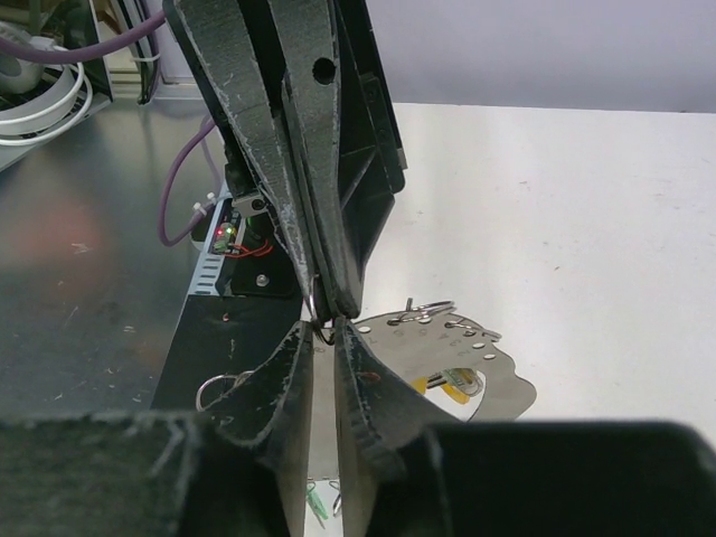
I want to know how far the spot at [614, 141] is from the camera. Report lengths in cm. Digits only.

66.4

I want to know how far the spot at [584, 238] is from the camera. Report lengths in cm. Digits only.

56.2

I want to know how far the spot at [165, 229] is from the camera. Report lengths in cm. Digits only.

57.3

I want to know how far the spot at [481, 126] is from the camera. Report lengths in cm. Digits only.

68.3

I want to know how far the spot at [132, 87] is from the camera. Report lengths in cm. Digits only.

73.0

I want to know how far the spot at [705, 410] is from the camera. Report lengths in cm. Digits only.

44.4

